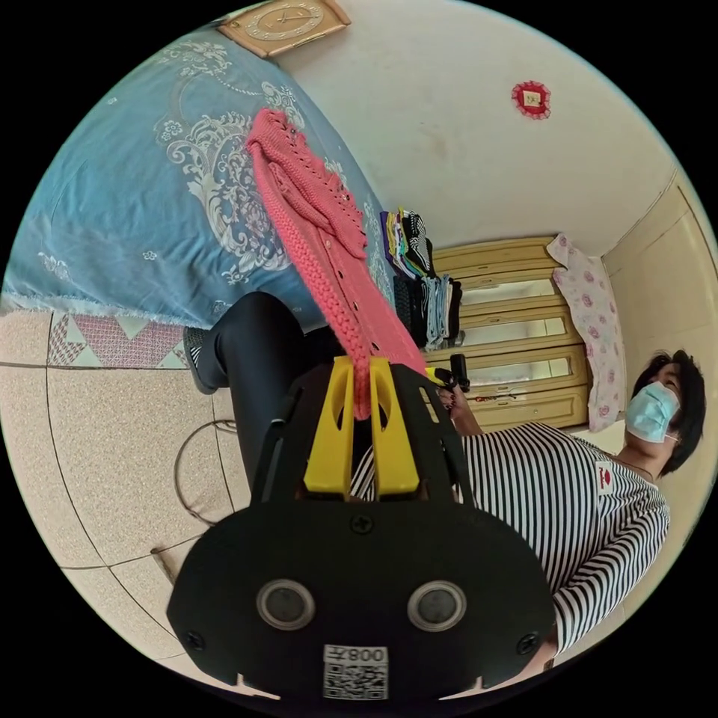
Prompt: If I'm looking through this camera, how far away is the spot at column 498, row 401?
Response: 5.5 ft

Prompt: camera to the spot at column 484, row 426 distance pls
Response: 5.7 ft

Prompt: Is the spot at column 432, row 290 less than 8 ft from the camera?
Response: yes

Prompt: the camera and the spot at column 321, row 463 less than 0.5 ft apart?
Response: yes

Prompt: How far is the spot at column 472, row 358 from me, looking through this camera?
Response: 5.9 ft

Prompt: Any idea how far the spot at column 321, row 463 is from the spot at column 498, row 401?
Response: 6.8 ft

